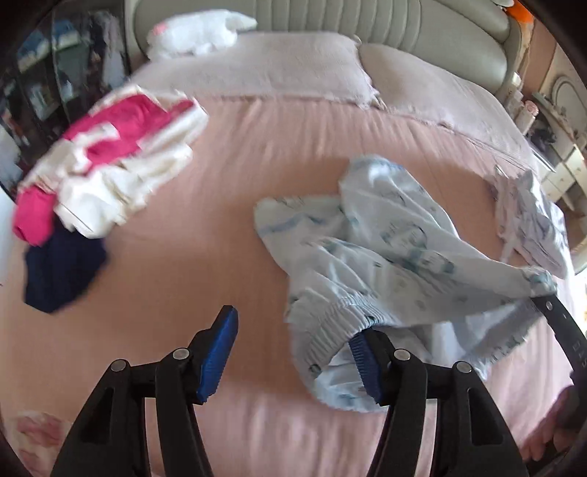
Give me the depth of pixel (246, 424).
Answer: 0.14 m
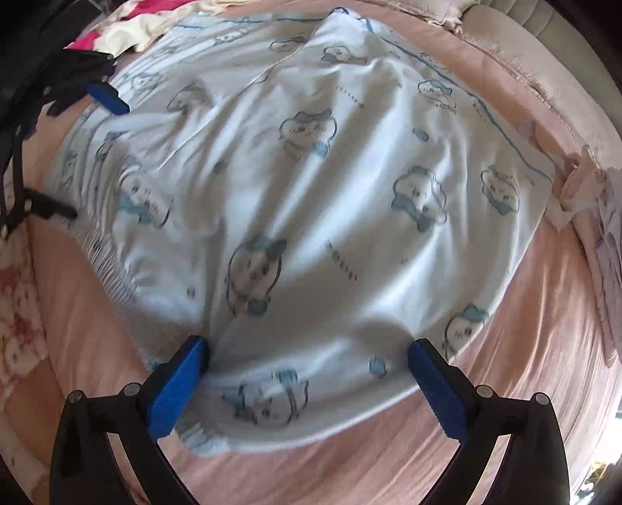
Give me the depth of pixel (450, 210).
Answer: 0.13 m
